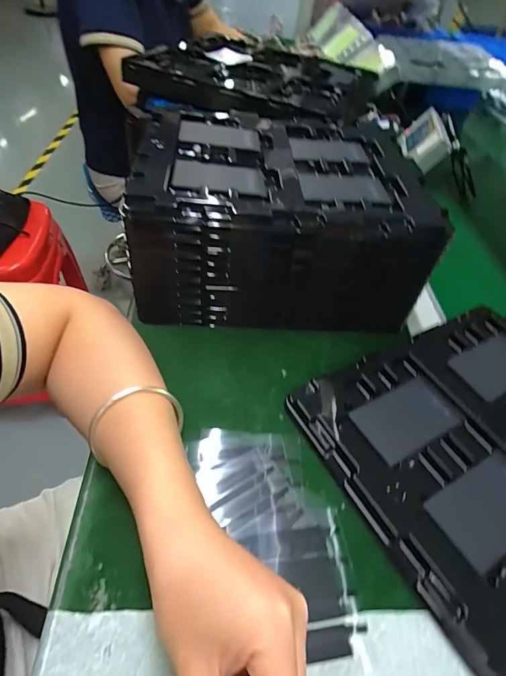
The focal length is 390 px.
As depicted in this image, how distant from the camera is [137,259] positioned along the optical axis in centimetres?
32.9

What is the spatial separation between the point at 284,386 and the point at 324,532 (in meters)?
0.125

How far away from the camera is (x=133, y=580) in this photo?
0.808 feet

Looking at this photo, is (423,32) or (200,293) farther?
(423,32)

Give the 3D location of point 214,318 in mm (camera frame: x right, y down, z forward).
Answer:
(-39, -19, 393)

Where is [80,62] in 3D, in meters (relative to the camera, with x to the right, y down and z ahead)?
(-0.343, -0.547, 0.779)

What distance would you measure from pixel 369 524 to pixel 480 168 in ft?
3.742

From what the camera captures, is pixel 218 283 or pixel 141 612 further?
pixel 218 283

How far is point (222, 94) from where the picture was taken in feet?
1.708

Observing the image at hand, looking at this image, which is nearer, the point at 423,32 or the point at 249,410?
the point at 249,410

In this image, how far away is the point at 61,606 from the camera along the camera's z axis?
0.768 feet

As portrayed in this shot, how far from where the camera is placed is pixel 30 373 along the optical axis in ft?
0.988

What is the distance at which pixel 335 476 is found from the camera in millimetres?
303

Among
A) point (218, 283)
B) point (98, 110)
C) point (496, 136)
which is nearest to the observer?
point (218, 283)

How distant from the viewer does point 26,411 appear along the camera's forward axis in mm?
1037

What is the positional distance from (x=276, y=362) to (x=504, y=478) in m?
0.205

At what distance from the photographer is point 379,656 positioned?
23.5 cm

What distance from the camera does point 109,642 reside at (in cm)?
22.5

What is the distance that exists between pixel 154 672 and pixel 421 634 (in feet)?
0.535

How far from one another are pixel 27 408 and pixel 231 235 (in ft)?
3.174

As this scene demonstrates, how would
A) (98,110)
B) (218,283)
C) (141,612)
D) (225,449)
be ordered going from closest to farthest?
(141,612) → (225,449) → (218,283) → (98,110)

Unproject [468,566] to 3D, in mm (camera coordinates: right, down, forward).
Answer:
(144, 152, 261)

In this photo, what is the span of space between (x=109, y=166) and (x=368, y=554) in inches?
40.68
